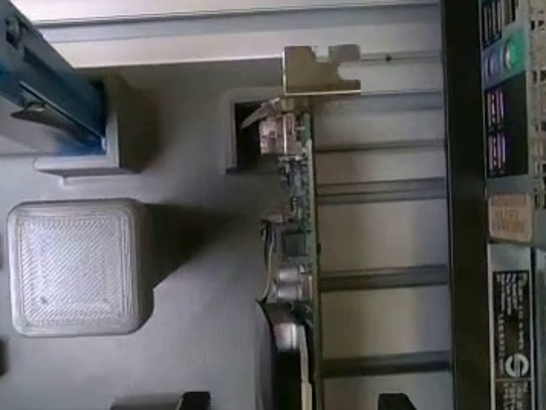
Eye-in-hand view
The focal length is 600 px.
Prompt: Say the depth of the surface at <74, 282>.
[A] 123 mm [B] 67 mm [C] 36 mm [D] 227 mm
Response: [A] 123 mm

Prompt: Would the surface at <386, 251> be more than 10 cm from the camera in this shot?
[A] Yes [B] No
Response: [A] Yes

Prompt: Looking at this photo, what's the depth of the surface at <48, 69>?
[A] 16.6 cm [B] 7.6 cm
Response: [A] 16.6 cm

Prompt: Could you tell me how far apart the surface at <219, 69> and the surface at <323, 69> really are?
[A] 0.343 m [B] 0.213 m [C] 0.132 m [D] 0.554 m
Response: [C] 0.132 m

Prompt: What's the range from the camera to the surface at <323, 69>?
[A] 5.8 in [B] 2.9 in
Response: [A] 5.8 in

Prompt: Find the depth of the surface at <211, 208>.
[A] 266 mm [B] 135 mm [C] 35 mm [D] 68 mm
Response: [A] 266 mm

